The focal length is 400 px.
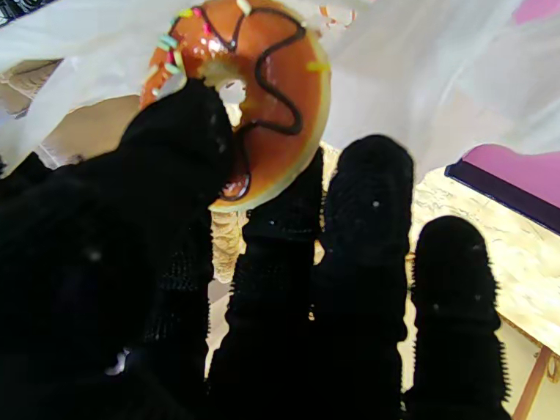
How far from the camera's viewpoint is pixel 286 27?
3.92 inches

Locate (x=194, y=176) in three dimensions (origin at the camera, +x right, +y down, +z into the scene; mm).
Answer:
(-16, -6, 73)

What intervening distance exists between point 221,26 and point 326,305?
2.99 inches

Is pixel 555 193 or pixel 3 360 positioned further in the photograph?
pixel 555 193

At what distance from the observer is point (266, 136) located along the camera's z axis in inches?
4.06

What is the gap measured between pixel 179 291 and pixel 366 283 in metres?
0.06

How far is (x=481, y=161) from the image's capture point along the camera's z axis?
272 millimetres

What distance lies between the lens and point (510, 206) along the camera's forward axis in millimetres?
253

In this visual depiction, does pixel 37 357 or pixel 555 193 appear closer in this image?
pixel 37 357

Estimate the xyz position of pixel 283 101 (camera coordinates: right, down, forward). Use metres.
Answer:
(0.000, -0.027, 0.101)

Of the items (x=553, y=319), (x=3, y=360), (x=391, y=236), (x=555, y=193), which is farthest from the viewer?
(x=553, y=319)

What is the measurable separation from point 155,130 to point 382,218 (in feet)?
0.19

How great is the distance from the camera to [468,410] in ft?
0.33

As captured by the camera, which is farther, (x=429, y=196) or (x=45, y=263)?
(x=429, y=196)

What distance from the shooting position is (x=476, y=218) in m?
0.39

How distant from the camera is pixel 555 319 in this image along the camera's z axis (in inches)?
15.43

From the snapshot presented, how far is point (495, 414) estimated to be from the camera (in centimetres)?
10.3

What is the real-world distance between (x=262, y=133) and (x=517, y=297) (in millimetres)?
399

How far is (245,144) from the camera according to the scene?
104mm

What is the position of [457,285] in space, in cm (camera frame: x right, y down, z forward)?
(4.7, 2.0, 11.2)

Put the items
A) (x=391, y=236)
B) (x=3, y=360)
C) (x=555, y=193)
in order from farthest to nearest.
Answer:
(x=555, y=193) > (x=391, y=236) > (x=3, y=360)

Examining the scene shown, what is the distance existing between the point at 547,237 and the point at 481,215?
0.05 m

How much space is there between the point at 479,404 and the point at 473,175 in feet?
0.62
